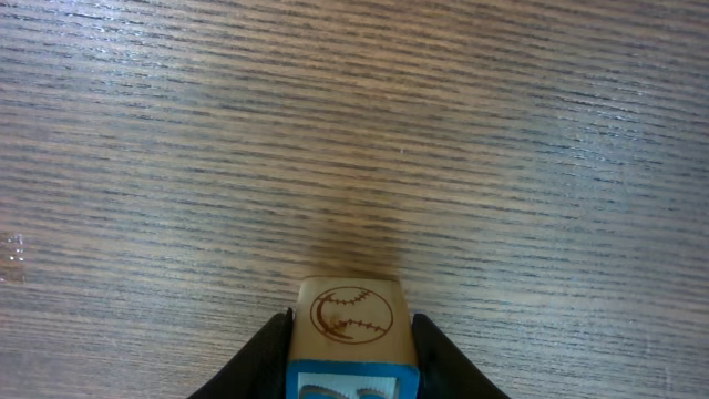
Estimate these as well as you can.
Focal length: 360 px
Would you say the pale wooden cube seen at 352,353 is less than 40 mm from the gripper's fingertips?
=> yep
